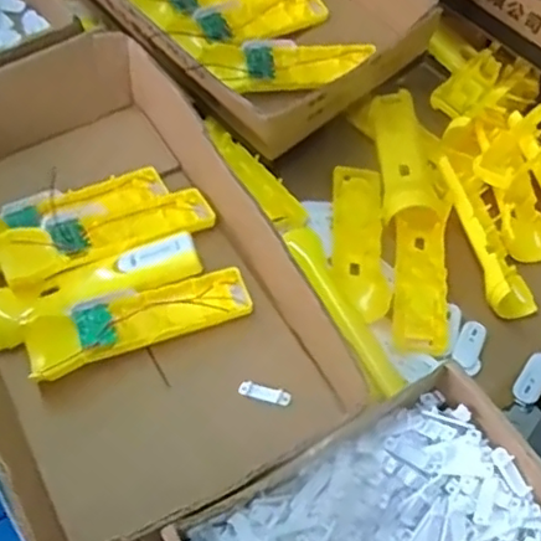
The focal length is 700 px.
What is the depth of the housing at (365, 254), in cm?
59.6
